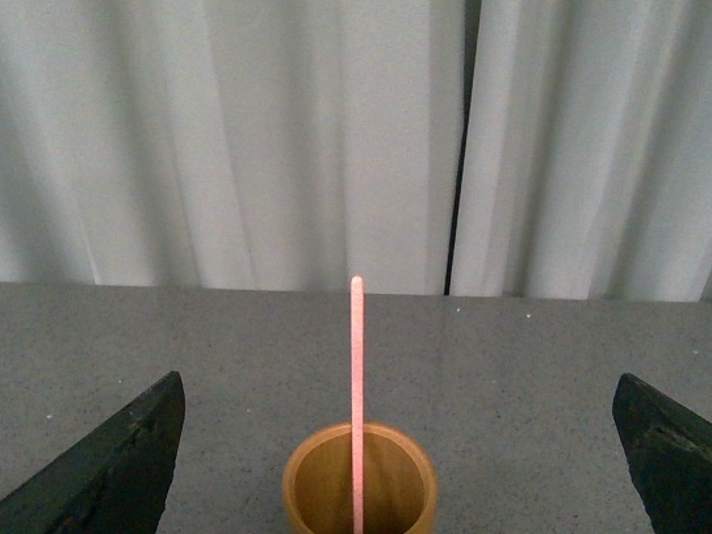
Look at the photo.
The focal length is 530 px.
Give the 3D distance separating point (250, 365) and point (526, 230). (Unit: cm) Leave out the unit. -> 37
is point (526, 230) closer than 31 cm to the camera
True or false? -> false
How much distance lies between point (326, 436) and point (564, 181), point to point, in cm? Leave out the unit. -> 44
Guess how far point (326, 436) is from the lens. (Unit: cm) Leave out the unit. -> 29
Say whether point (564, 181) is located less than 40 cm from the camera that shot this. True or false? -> false
